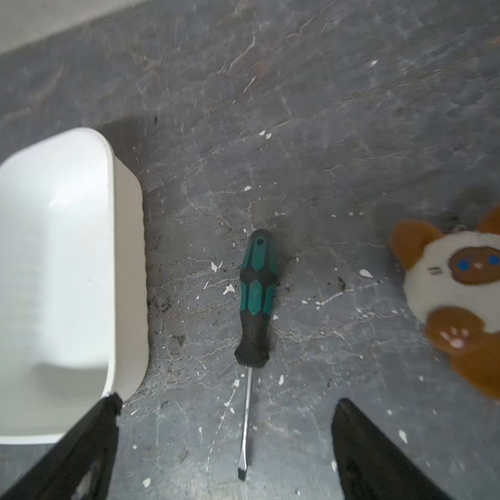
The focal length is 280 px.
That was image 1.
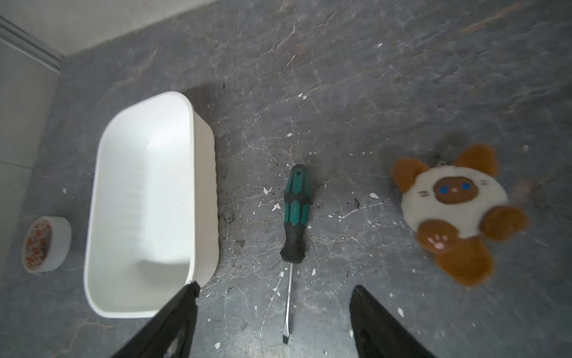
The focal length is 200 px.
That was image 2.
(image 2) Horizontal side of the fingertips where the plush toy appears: right
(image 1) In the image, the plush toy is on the right.
